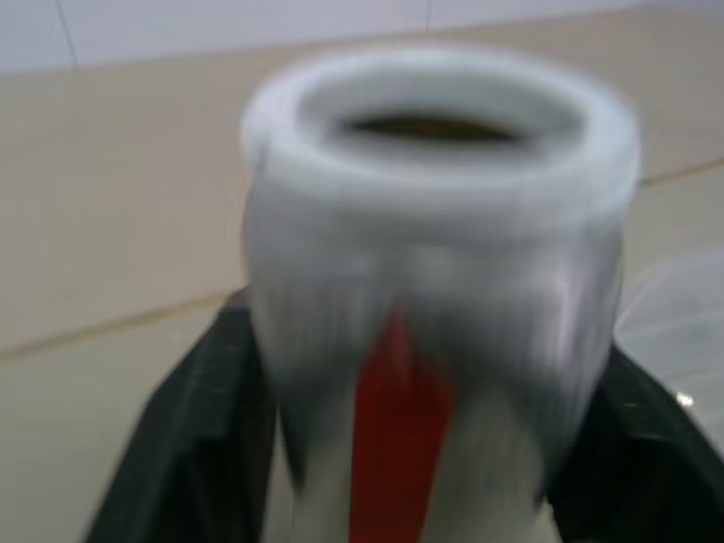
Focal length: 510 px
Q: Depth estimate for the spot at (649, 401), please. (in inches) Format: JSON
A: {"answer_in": 2.6}
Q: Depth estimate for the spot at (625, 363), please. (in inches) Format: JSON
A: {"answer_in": 2.9}
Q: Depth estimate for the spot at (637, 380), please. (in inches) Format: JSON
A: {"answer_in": 2.8}
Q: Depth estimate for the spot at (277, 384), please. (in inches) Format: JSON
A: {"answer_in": 2.6}
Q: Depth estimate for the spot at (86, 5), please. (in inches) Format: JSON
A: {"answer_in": 18.4}
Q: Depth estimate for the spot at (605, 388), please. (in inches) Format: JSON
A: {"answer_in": 2.7}
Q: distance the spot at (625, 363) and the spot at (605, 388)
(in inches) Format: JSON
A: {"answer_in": 0.3}
